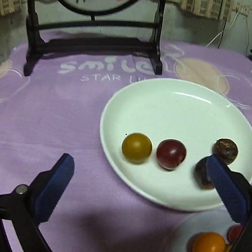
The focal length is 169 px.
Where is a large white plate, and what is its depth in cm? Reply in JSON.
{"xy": [181, 114], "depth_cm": 30.1}
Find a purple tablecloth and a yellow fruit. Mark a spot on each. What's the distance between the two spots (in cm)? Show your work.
Purple tablecloth: pixel (30, 125), depth ~ 23.7 cm
Yellow fruit: pixel (136, 148), depth ~ 19.6 cm
Offset in the image plane ~ 17.8 cm
Depth offset = 23.7 - 19.6 = 4.1 cm
Distance = sqrt(offset in the image plane**2 + depth offset**2) = sqrt(17.8**2 + 4.1**2) = 18.3 cm
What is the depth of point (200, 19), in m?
0.966
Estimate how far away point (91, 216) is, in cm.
15.7
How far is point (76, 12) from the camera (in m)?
0.359
